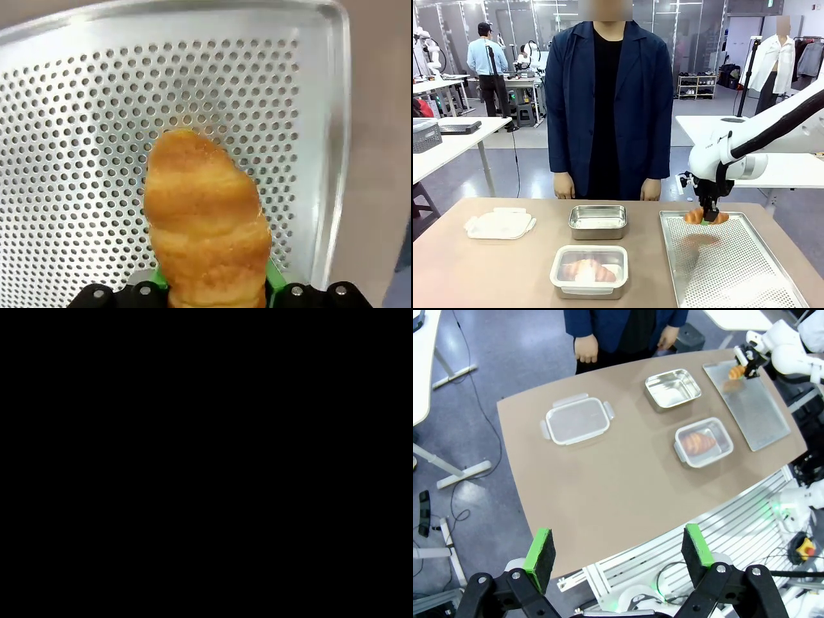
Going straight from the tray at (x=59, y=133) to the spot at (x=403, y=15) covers 24.0 centimetres.
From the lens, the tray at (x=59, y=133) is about 16.3 centimetres away.
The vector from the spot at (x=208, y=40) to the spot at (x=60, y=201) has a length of 13.6 centimetres.
